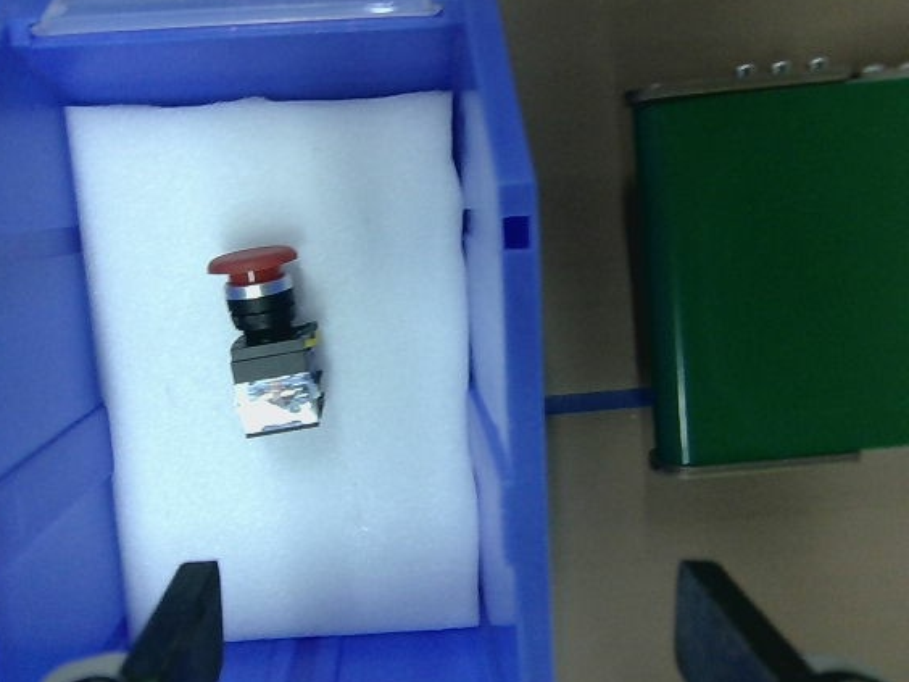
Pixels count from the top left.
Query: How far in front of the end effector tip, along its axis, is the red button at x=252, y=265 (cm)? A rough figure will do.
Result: 15 cm
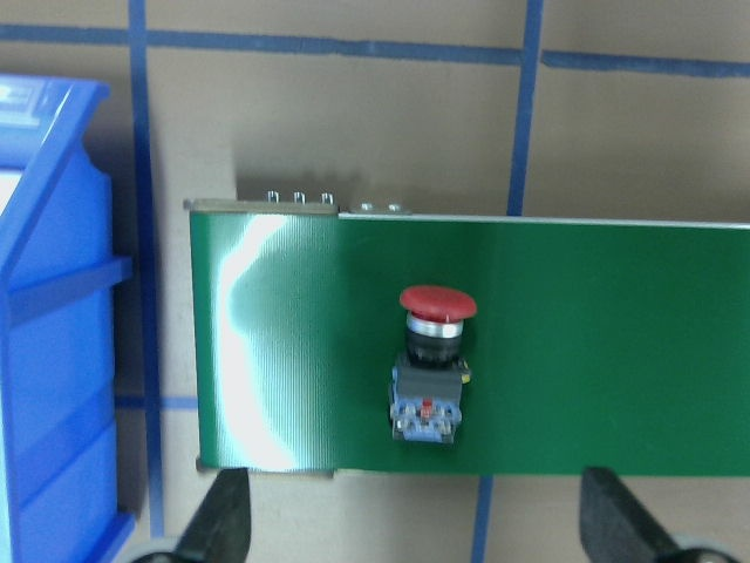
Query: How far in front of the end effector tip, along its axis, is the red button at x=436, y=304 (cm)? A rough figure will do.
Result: 13 cm
